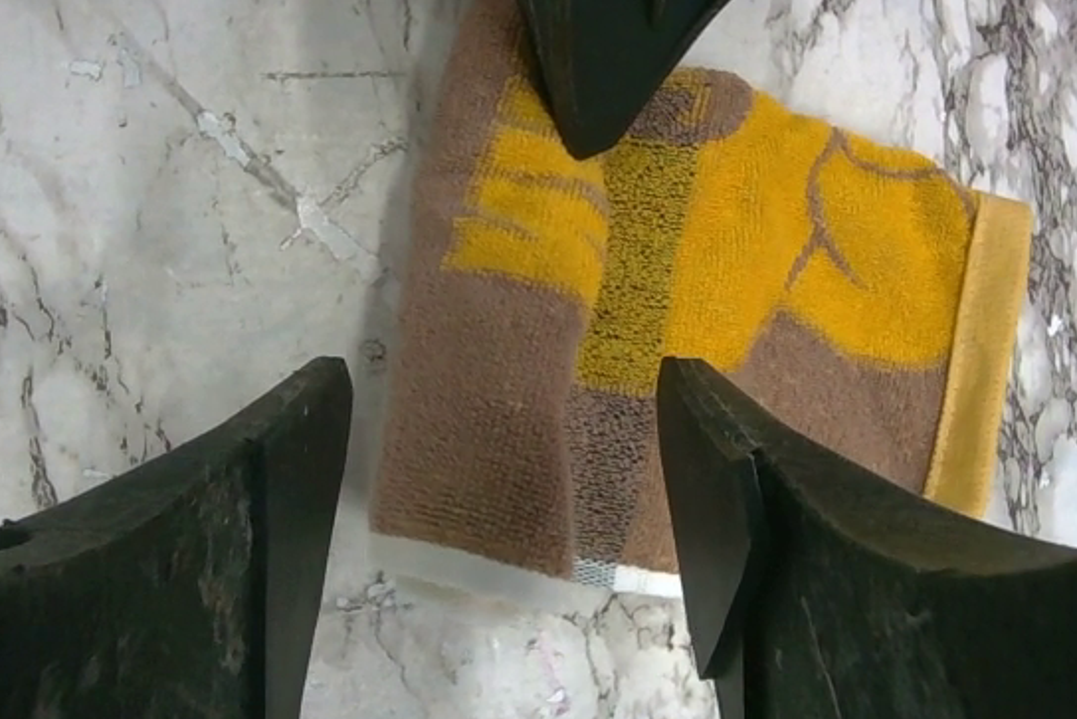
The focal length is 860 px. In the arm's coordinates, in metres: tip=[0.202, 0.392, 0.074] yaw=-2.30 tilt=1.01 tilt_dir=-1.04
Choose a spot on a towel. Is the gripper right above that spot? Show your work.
Towel: pixel (769, 246)
Going straight down, the gripper lands at: (463, 367)
Gap right in the image: about 0.096 m
Gap up in the image: about 0.028 m
Image right, in the arm's axes = (cos(yaw), sin(yaw)) = (cos(-2.30), sin(-2.30)) = (-0.666, -0.746)
Image up, in the arm's axes = (-sin(yaw), cos(yaw)) = (0.746, -0.666)
Move = gap right * image right + gap up * image up = 0.096 * (-0.666, -0.746) + 0.028 * (0.746, -0.666) = (-0.043, -0.090) m
New position = tip + move = (0.202, 0.392) + (-0.043, -0.090) = (0.159, 0.302) m
Distance to move = sqrt((-0.043)^2 + (-0.090)^2) = 0.100 m
Lined up (within 0.02 m)? 0.100 >= 0.02, so no
